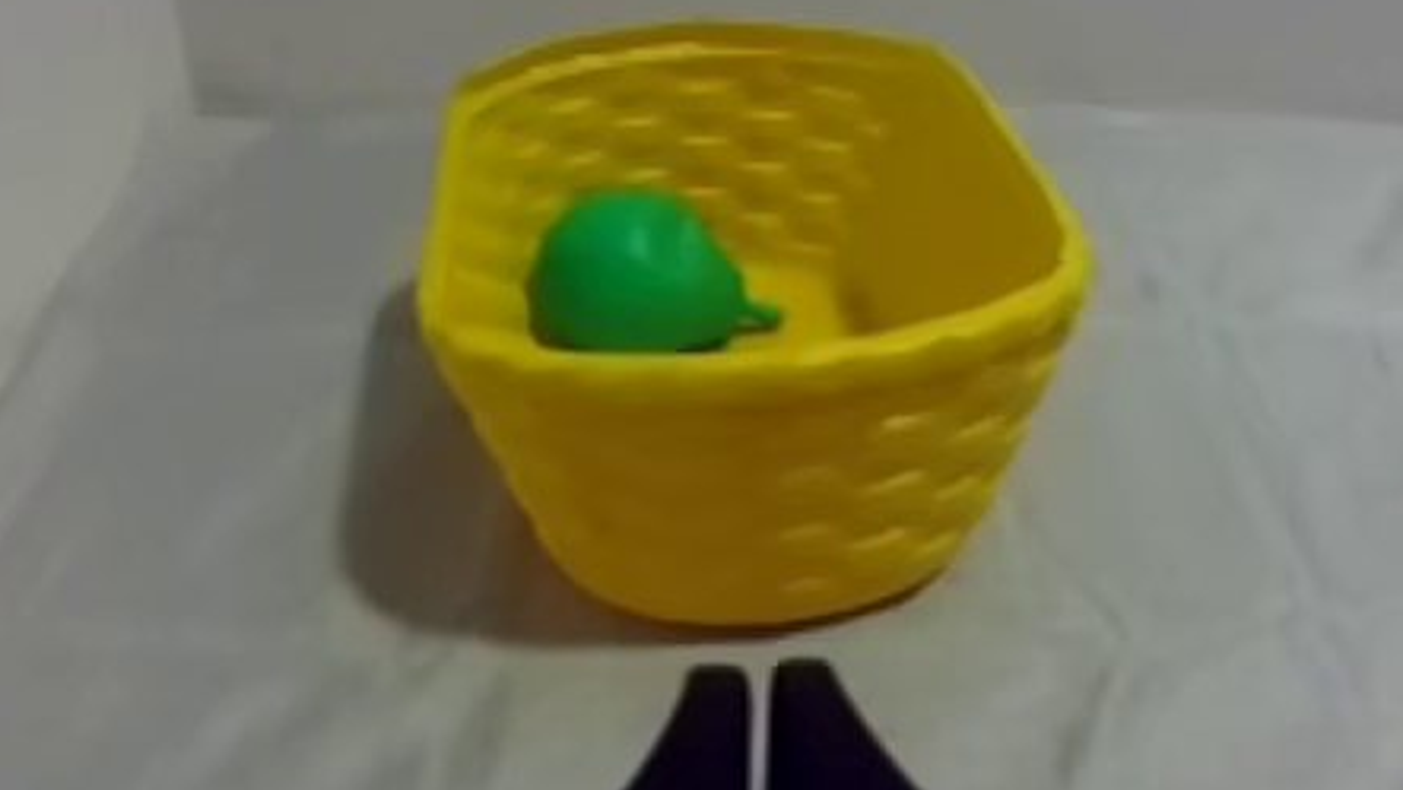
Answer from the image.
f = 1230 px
Query: Quick check: width of the yellow basket?
A. 14 inches
B. 7 inches
Result: B
Query: how far the yellow basket at [741, 490] from the pear at [639, 274]
A. 3 inches
B. 5 inches
C. 2 inches
Result: B
Query: What's the camera depth reading for the yellow basket?
A. 27 inches
B. 13 inches
Result: B
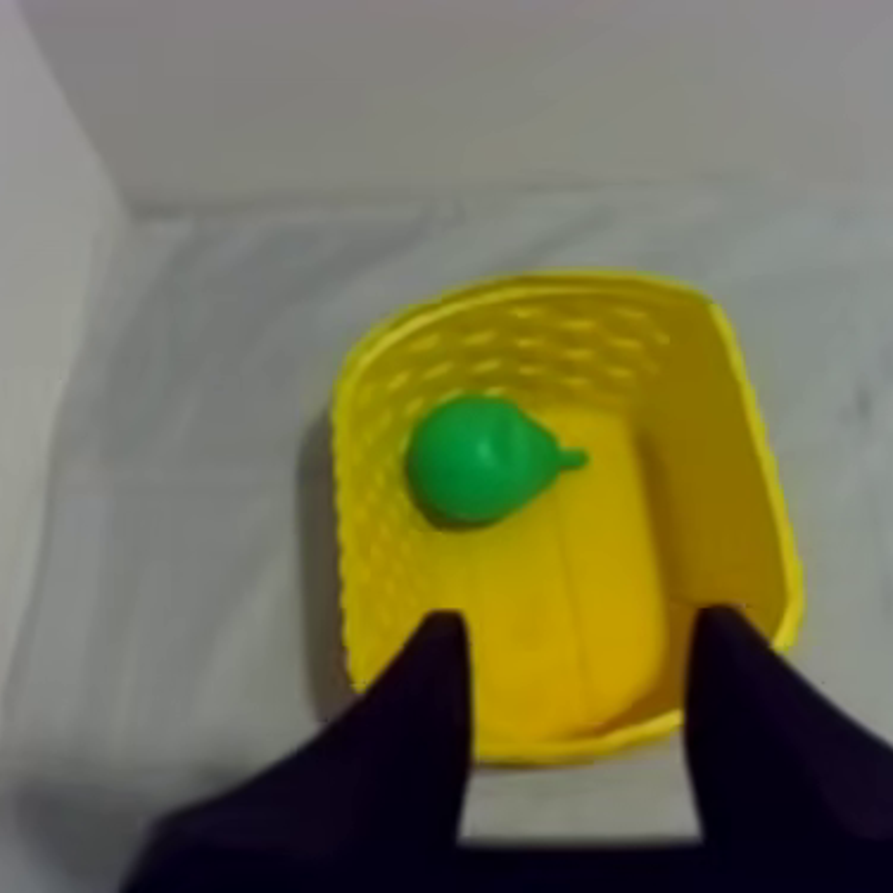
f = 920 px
Query: Quick check: width of the pear?
Result: 3 inches
Query: What's the camera depth reading for the pear?
A. 33 inches
B. 19 inches
Result: B
